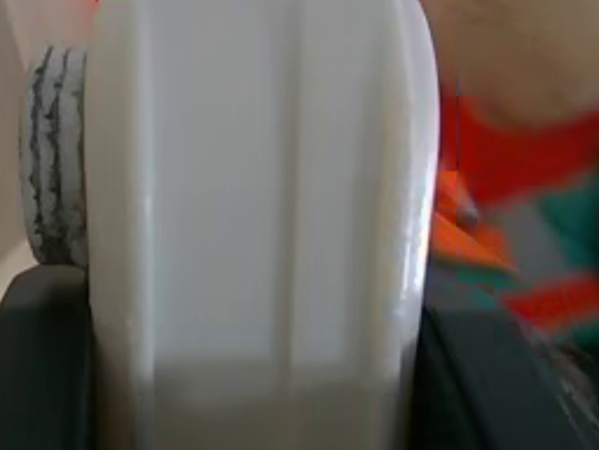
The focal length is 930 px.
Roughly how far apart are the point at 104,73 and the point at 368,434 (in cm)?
3.3

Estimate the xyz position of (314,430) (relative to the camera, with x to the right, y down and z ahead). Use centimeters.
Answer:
(0.1, 1.5, 7.0)

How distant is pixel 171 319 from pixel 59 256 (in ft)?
0.059

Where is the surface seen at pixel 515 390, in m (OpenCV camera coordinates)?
(0.015, 0.012, 0.069)

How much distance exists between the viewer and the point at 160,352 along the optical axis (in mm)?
68

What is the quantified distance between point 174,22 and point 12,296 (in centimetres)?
2.7

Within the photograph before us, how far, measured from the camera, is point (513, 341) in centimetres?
7.5

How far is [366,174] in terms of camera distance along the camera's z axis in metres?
0.068

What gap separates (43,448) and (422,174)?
0.109 feet

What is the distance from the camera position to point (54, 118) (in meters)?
0.078

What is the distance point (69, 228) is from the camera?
79mm

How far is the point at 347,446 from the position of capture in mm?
70

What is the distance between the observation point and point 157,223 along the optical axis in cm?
6.7

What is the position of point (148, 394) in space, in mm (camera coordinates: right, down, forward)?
(-11, 13, 68)

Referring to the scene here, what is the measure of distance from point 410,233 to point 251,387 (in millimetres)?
16

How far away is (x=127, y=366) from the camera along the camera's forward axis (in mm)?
68

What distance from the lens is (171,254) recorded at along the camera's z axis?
6.7 cm

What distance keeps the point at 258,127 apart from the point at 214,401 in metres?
0.021
